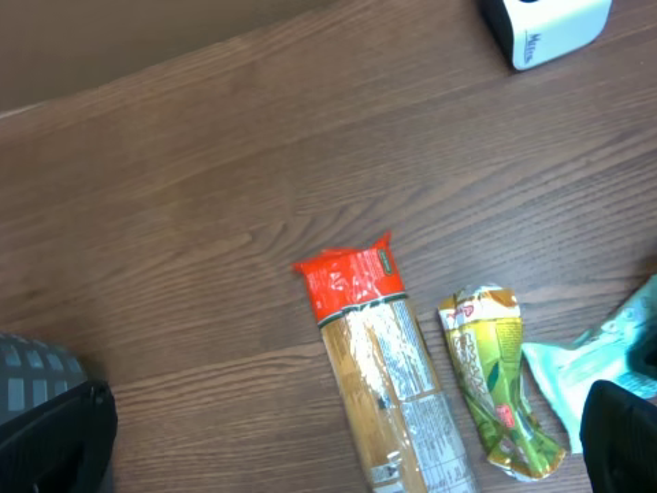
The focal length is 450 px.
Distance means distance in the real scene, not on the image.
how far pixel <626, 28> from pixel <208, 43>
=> 18.7 in
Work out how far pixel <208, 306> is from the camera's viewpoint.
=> 17.7 in
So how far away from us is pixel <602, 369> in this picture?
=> 12.9 in
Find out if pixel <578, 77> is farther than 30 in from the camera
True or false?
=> False
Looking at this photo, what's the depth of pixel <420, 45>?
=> 18.6 in
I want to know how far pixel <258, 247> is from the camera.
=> 17.9 in
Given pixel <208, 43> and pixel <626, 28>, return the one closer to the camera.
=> Pixel <626, 28>
